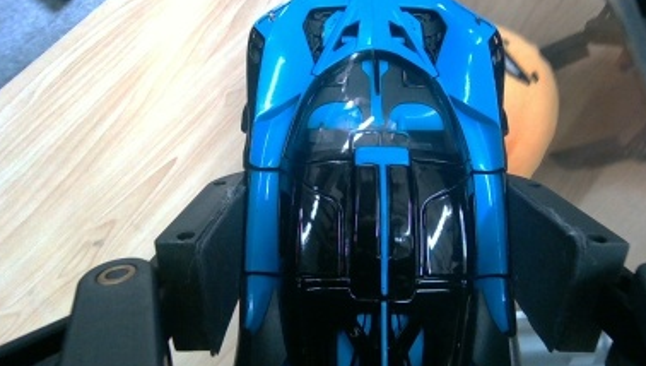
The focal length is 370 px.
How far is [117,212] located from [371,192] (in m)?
0.30

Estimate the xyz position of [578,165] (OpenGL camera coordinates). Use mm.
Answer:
(175, 12, -247)

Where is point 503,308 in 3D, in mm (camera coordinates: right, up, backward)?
(38, -27, -77)

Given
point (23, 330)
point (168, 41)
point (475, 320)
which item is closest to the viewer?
point (475, 320)

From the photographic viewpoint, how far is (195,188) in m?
0.32

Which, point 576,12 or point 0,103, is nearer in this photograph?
point 576,12

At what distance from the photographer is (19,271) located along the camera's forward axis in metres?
0.32

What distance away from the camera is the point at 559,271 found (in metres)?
0.07

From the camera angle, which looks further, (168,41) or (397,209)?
(168,41)

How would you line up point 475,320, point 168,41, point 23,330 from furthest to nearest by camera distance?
point 168,41, point 23,330, point 475,320

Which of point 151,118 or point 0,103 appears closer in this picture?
point 151,118

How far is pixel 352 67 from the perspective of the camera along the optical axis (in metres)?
0.09

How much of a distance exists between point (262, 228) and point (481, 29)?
0.07m

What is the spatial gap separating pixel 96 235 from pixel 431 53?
0.32 meters

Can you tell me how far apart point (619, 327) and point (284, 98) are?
0.264 feet

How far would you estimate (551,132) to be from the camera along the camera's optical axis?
221mm

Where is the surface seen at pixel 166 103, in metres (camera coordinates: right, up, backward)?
(-0.144, 0.073, -0.347)

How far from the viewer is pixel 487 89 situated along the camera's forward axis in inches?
3.43

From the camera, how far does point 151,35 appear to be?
0.37 meters

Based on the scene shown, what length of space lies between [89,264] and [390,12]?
0.32 m

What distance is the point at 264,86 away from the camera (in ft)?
0.30

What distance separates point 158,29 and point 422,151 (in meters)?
0.38

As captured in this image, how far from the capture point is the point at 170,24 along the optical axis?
1.231 feet
